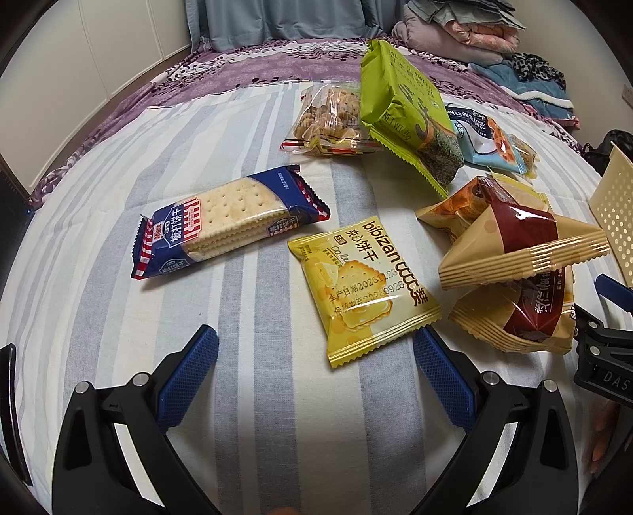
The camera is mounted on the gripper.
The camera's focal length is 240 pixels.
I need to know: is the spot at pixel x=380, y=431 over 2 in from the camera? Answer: Yep
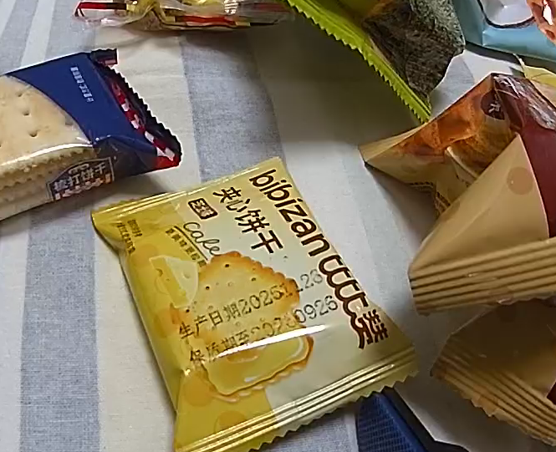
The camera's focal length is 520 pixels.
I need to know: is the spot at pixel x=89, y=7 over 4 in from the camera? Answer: Yep
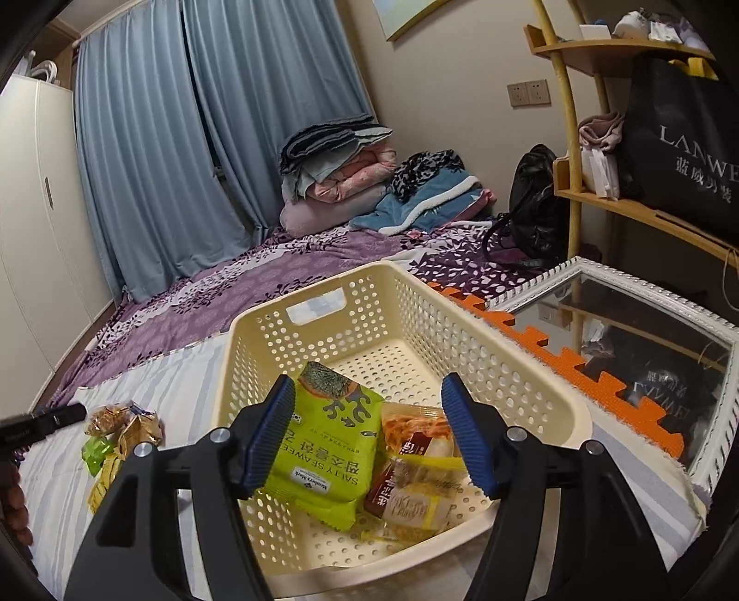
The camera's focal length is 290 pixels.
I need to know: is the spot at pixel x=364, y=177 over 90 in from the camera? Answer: Nope
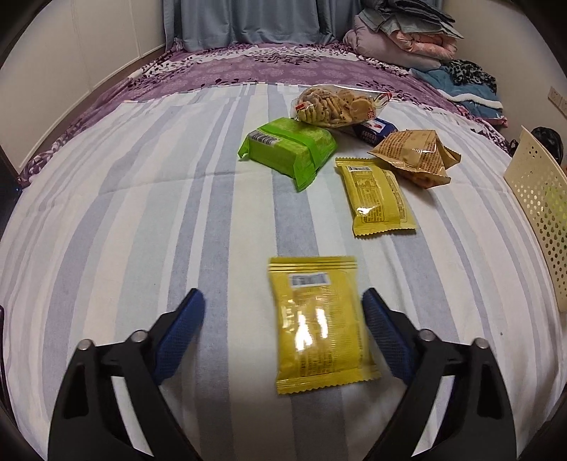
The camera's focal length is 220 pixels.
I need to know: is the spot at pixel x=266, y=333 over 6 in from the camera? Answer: Nope
